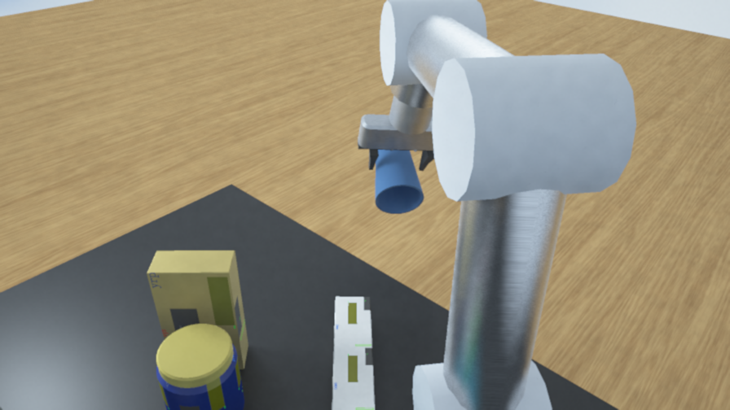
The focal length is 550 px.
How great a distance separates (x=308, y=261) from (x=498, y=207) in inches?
20.32

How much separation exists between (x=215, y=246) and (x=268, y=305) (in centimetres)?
16.6

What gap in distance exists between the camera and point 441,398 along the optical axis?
46.9cm

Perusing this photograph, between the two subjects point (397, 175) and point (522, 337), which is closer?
point (522, 337)

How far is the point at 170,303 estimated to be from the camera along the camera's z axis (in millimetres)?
605

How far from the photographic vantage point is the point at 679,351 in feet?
4.936

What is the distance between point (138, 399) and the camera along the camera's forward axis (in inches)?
24.94

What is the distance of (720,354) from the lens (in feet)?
4.915

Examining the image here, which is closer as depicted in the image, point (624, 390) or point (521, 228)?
point (521, 228)

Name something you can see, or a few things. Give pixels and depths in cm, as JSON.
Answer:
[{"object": "cup", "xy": [394, 175], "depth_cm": 78.0}, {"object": "jar", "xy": [200, 370], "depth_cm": 54.4}, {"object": "box", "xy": [199, 293], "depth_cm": 59.8}]

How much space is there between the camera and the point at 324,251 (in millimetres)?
866

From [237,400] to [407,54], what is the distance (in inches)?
16.53

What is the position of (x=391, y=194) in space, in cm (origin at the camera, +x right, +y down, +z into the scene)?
(4.1, -1.7, 83.7)

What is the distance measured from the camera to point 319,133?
2.565 m

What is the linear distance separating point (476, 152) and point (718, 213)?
216.8 centimetres

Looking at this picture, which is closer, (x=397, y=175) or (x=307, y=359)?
(x=307, y=359)

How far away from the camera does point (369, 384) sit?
608 millimetres

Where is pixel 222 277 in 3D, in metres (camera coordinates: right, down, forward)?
(-0.153, 0.079, 0.587)
